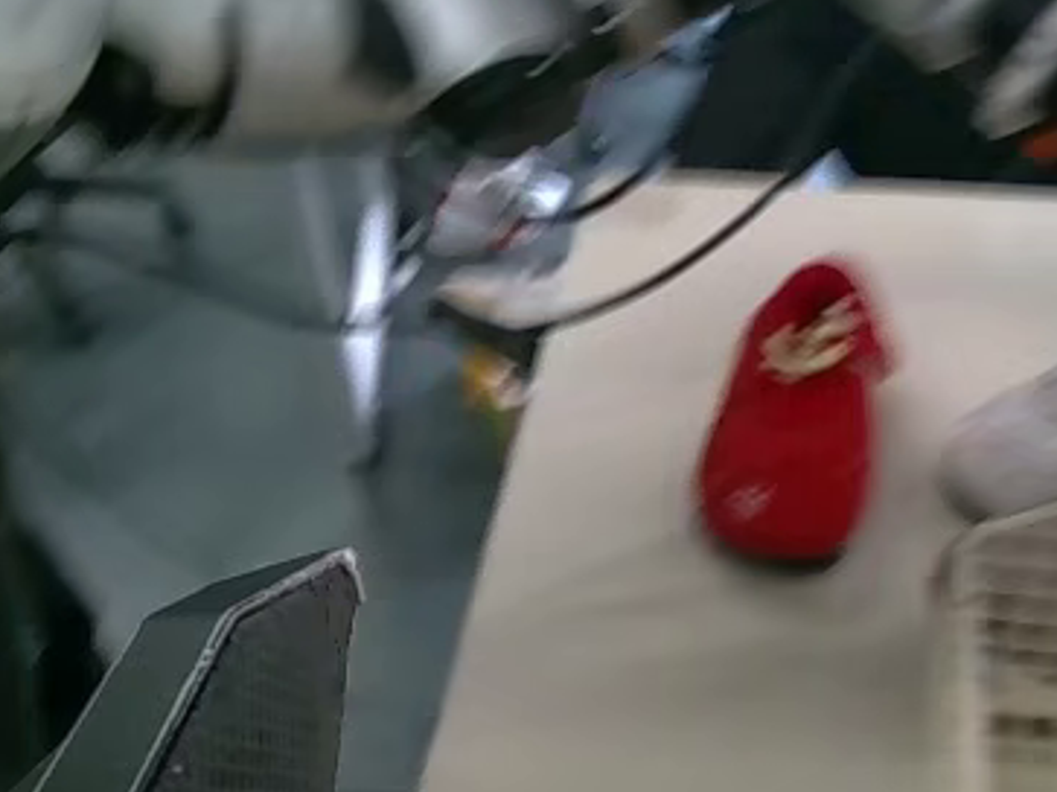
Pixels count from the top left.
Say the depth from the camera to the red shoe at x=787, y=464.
46.6 centimeters
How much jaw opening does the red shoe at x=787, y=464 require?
6.6 centimeters
